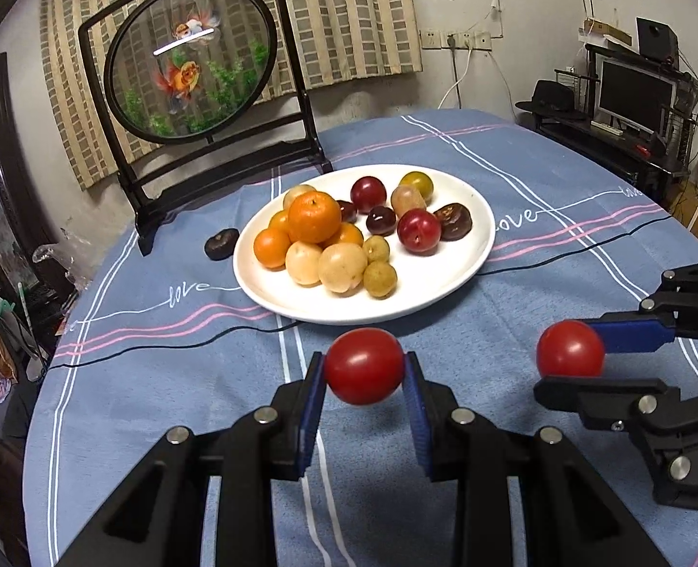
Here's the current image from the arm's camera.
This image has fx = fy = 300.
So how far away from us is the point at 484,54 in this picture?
35.1 inches.

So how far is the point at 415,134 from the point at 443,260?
14.1 inches.

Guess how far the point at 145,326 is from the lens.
10.7 inches.

